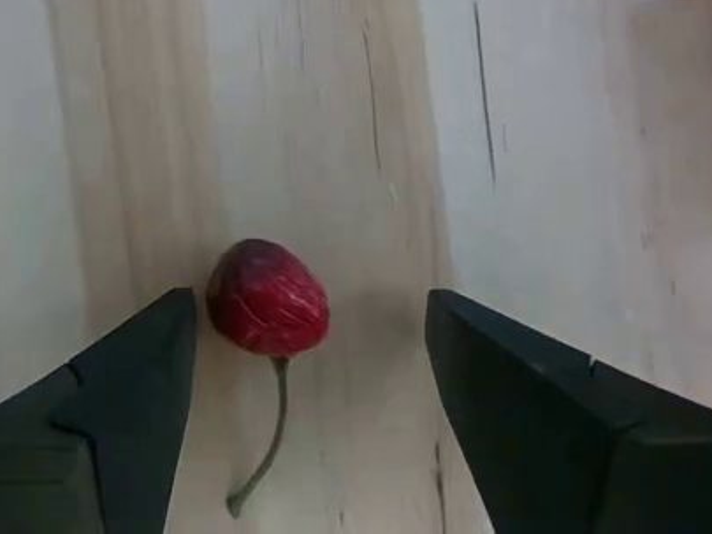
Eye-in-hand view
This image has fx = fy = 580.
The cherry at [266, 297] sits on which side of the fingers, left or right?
left
